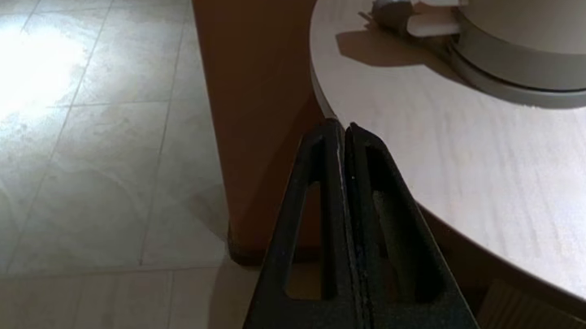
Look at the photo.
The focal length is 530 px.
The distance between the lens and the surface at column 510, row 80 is 0.40 m.
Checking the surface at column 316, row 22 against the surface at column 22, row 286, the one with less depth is the surface at column 316, row 22.
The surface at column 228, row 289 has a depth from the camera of 1.21 m.
